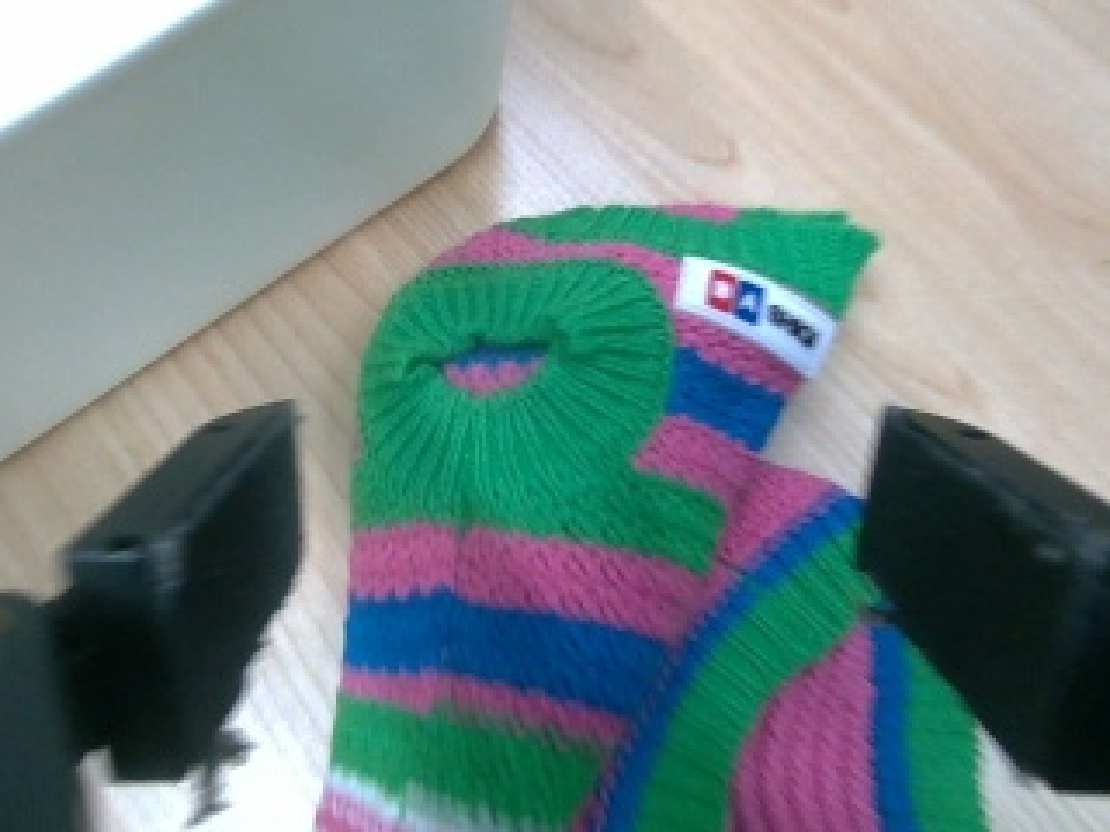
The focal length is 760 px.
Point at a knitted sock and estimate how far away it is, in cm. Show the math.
Location: (581, 369)
Edge pixels: (363, 415), (706, 582)
Size in pixels = sqrt((706 - 363)**2 + (582 - 415)**2) = 381 px
True size ~ 7.6 cm
Depth = focal length * true size / size in pixels = 760 * 7.6 / 381 = 15.2 cm
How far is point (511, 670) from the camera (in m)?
0.137
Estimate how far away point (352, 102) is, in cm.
14.8
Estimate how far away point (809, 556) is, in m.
0.163
